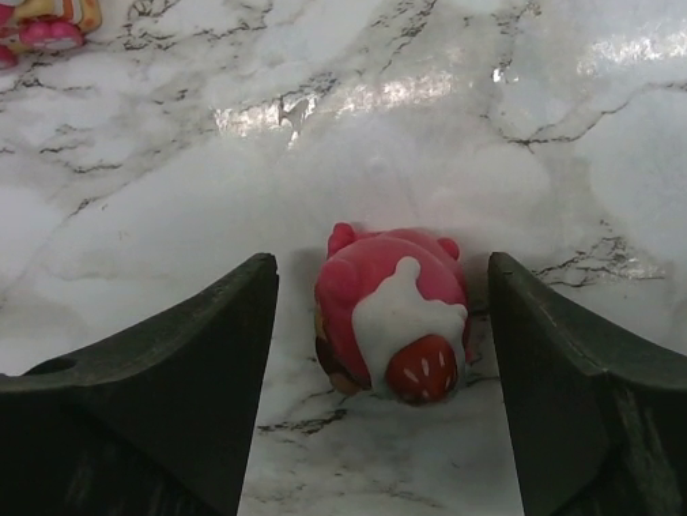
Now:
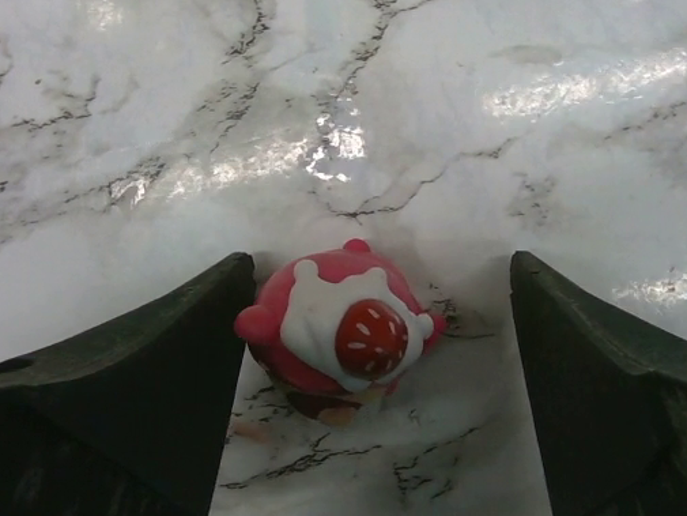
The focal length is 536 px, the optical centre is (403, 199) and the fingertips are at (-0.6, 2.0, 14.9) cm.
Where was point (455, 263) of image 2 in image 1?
[630, 200]
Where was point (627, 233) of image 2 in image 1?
out of view
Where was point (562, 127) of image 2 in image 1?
out of view
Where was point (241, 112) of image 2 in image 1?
[416, 29]
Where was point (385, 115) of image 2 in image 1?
[569, 38]
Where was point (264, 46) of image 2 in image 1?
out of view
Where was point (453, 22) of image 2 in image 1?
out of view
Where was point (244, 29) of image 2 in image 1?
out of view
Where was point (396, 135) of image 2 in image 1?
[579, 61]
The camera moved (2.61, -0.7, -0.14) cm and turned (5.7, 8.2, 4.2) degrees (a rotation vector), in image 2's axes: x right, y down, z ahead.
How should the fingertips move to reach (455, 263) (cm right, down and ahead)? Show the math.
Match in image 1: (630, 200)
Lens distortion: small
Without the rotation = (630, 200) rotated by (-5.7, -8.2, -4.2) degrees = (546, 239)
Parallax in x = 546 − 455 = 91 px
Pixels from centre = 546 − 403 = 143 px
Depth = (focal length × move right − pixels from centre × move ahead) ÷ parallax = (536 × 2.61 − 143 × (-0.14)) ÷ 91 = (1398.96 − (-20.02)) ÷ 91 = 1418.98 ÷ 91 = 15.6 cm
Right of the camera = (x − centre x) × depth ÷ focal length = (455 − 403) × 15.6 ÷ 536 = 1.5 cm
Down from the camera = (y − centre y) × depth ÷ focal length = (263 − 199) × 15.6 ÷ 536 = 1.9 cm
Offset = (right, down, depth) − fingertips = (1.5, 1.9, 15.6) − (-0.6, 2.0, 14.9) = (2.1, -0.1, 0.7) cm
Between the fingers? maybe
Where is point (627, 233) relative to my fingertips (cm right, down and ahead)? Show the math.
Match in image 1: out of view, so can't triangulate
Estimated depth ≈ 15.2 cm
Right of the camera = (x − centre x) × depth ÷ focal length = (627 − 403) × 15.2 ÷ 536 = 6.4 cm
Down from the camera = (y − centre y) × depth ÷ focal length = (233 − 199) × 15.2 ÷ 536 = 1.0 cm
Offset = (right, down, depth) − fingertips = (6.4, 1.0, 15.2) − (-0.6, 2.0, 14.9) = (7.0, -1.0, 0.3) cm
Between the fingers? no
